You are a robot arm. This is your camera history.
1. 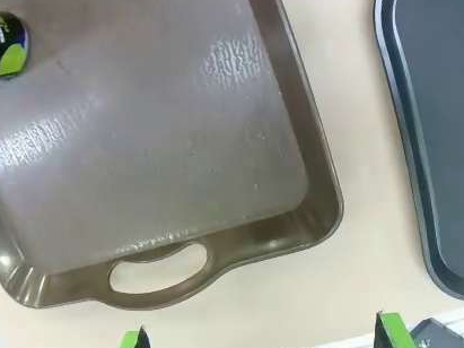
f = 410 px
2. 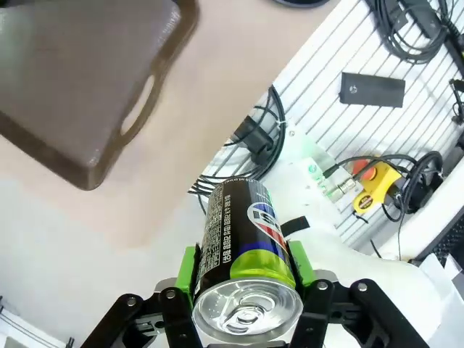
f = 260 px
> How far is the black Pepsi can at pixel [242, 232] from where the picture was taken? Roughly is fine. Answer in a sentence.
The camera depth at the black Pepsi can at pixel [242, 232] is 0.13 m.
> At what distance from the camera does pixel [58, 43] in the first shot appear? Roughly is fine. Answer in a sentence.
In camera coordinates, pixel [58, 43] in the first shot has a depth of 0.26 m.
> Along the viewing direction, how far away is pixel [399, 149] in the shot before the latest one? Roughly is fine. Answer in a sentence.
Seen from the camera, pixel [399, 149] in the shot before the latest one lies at a depth of 0.25 m.
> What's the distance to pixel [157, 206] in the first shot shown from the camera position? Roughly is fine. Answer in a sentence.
The z-distance from the camera to pixel [157, 206] in the first shot shown is 0.29 m.
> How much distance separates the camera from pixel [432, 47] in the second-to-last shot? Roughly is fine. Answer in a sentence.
Pixel [432, 47] in the second-to-last shot lies at roughly 0.23 m from the camera.
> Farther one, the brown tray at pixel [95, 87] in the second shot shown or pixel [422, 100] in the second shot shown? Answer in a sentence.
Given the brown tray at pixel [95, 87] in the second shot shown and pixel [422, 100] in the second shot shown, the farther one from the lens is pixel [422, 100] in the second shot shown.
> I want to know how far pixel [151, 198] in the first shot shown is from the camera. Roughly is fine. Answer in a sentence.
By my estimate, pixel [151, 198] in the first shot shown is 0.28 m from the camera.
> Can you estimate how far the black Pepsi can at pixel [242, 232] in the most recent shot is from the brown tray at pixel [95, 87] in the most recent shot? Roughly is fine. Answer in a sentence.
A straight line from the brown tray at pixel [95, 87] in the most recent shot to the black Pepsi can at pixel [242, 232] in the most recent shot would be 0.27 m long.
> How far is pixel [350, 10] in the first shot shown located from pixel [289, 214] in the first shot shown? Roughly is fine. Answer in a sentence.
Between pixel [350, 10] in the first shot shown and pixel [289, 214] in the first shot shown, the distance is 0.14 m.
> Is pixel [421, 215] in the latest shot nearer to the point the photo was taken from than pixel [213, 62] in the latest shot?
nope
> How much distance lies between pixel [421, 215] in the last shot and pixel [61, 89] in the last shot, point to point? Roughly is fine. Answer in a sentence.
Measured in 3D, the distance from pixel [421, 215] in the last shot to pixel [61, 89] in the last shot is 0.79 m.
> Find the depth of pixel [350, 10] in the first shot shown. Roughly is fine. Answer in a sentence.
From where the picture was taken, pixel [350, 10] in the first shot shown is about 0.23 m away.
